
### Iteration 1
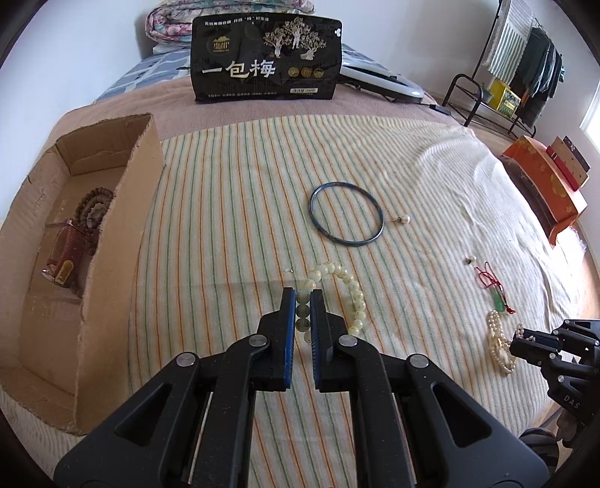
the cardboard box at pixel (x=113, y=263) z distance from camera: 107 mm
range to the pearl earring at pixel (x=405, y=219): 205 mm
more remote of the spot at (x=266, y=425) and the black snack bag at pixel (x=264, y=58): the black snack bag at pixel (x=264, y=58)
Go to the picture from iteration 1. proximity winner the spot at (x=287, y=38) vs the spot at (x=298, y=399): the spot at (x=298, y=399)
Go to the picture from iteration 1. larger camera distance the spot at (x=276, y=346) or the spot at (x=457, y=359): the spot at (x=457, y=359)

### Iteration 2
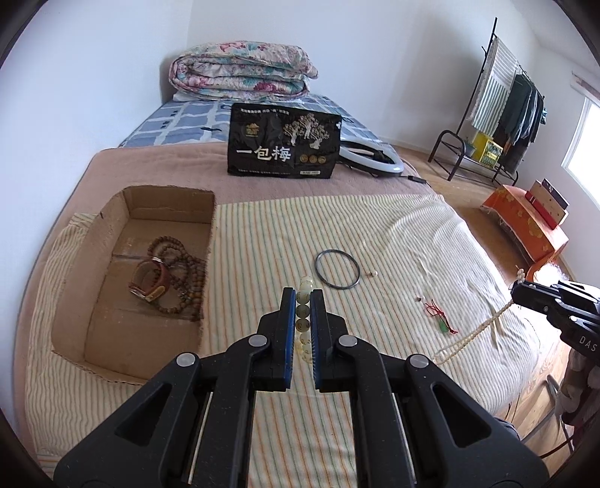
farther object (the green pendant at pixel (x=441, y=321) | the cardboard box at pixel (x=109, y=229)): the green pendant
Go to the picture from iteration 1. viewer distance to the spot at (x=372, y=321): 153 mm
